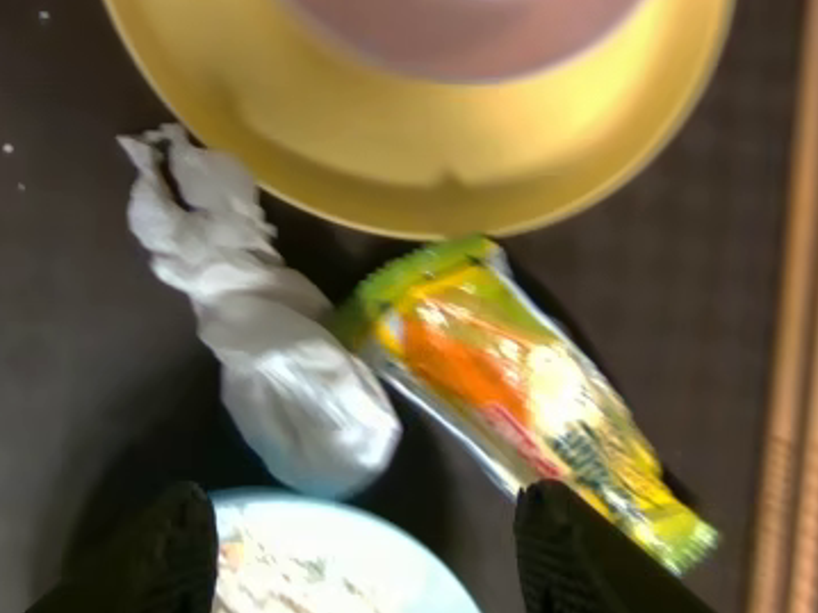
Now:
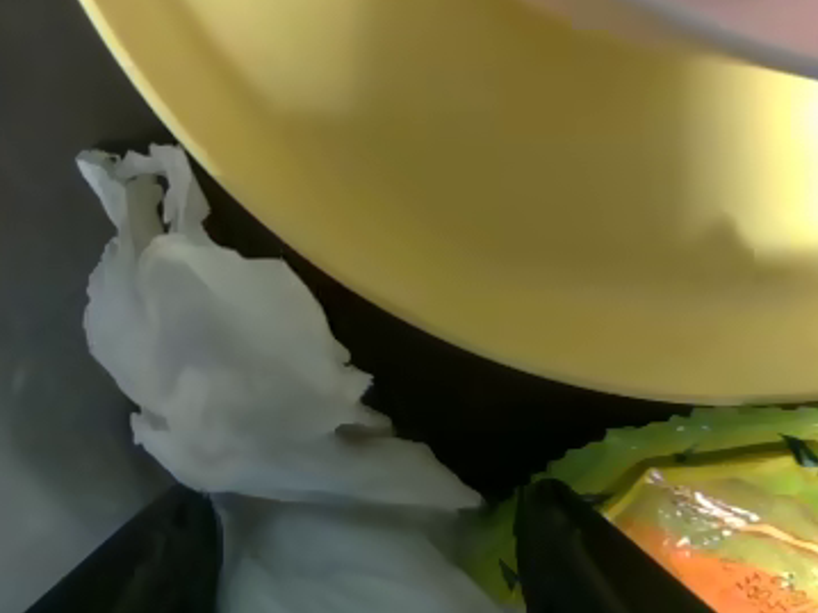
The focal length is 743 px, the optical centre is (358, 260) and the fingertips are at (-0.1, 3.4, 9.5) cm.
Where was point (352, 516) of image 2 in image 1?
[267, 296]
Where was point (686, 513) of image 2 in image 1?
[437, 314]
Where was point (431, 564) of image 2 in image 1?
[311, 324]
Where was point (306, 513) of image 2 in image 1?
[242, 288]
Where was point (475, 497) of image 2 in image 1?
[328, 302]
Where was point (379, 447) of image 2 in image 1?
[278, 266]
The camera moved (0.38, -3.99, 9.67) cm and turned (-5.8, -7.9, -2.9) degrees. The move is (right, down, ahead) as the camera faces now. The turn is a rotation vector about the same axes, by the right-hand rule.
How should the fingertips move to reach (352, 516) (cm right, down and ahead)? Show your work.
Match in image 1: (267, 296)
Lens distortion: small
Corrected for the turn = (267, 296) rotated by (5.8, 7.9, 2.9) degrees = (370, 219)
Disparity in y = 219 - 516 = -297 px
Pixels from centre = 219 - 260 = -41 px
Depth = (focal length * move down - pixels from centre * move ahead) / disparity = (743 * (-3.99) - (-41) * 9.67) / (-297) = (-2964.57 - (-396.47)) / (-297) = -2568.1 / (-297) = 8.6 cm
Right of the camera = (x - centre x) * depth / focal length = (352 - 358) * 8.6 / 743 = -0.1 cm
Down from the camera = (y - centre y) * depth / focal length = (516 - 260) * 8.6 / 743 = 3.0 cm
Offset = (right, down, depth) - fingertips = (-0.1, 3.0, 8.6) - (-0.1, 3.4, 9.5) = (0.0, -0.4, -0.9) cm
Between the fingers? yes
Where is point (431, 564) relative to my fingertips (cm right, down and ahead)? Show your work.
Match in image 1: (311, 324)
Lens distortion: small
Corrected for the turn = (311, 324) rotated by (5.8, 7.9, 2.9) degrees = (412, 249)
Disparity in y = 249 - 564 = -315 px
Pixels from centre = 249 - 260 = -11 px
Depth = (focal length * move down - pixels from centre * move ahead) / disparity = (743 * (-3.99) - (-11) * 9.67) / (-315) = (-2964.57 - (-106.37)) / (-315) = -2858.2 / (-315) = 9.1 cm
Right of the camera = (x - centre x) * depth / focal length = (431 - 358) * 9.1 / 743 = 0.9 cm
Down from the camera = (y - centre y) * depth / focal length = (564 - 260) * 9.1 / 743 = 3.7 cm
Offset = (right, down, depth) - fingertips = (0.9, 3.7, 9.1) - (-0.1, 3.4, 9.5) = (1.0, 0.3, -0.4) cm
Between the fingers? yes
